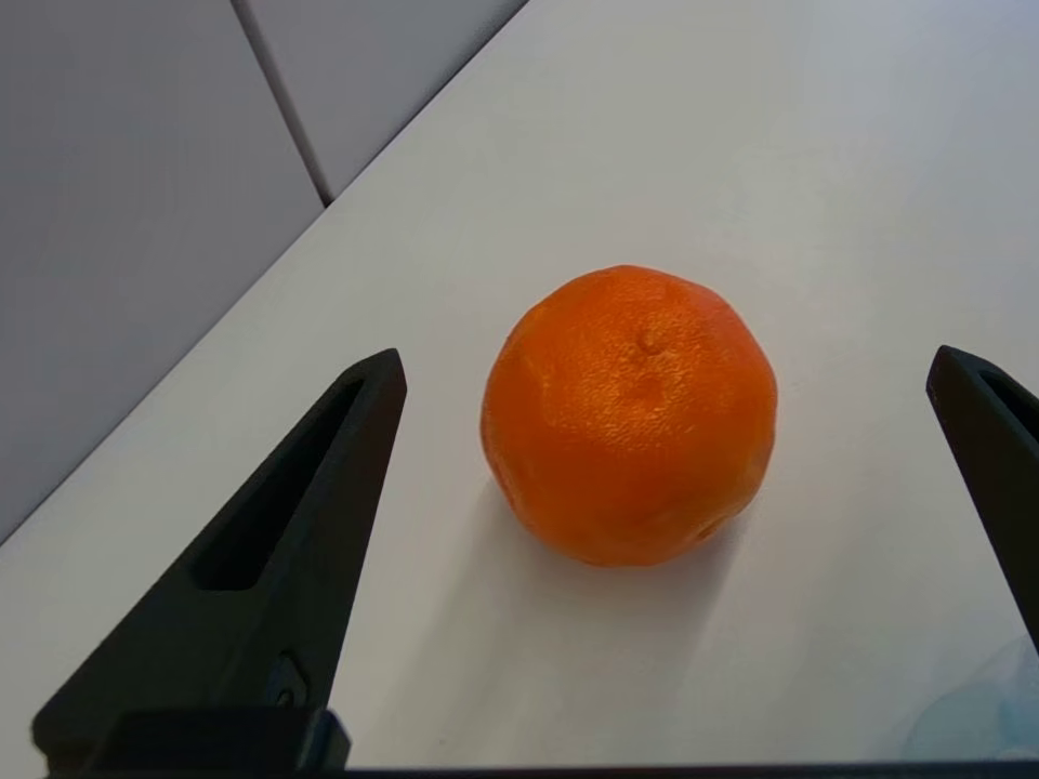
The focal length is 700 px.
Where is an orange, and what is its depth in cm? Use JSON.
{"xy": [628, 416], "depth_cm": 14.9}
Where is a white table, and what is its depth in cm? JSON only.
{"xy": [892, 196], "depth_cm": 28.0}
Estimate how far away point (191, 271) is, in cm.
22.8
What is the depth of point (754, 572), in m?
0.205
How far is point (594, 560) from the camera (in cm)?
17.5
